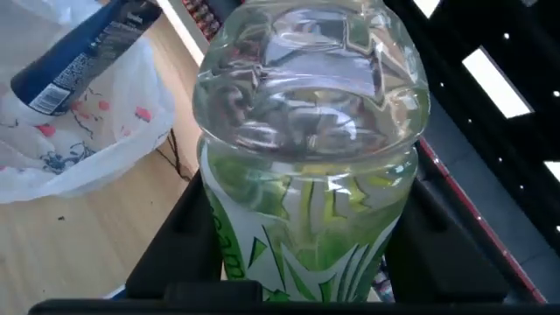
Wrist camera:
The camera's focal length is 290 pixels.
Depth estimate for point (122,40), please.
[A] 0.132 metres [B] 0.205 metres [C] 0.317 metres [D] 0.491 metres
C
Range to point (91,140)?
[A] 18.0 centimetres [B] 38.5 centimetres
B
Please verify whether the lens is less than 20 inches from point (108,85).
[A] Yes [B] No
A
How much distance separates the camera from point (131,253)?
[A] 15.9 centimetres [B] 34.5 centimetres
B
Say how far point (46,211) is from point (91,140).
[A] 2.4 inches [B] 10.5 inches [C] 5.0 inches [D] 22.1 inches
C
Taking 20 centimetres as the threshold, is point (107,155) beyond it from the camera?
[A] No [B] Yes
B
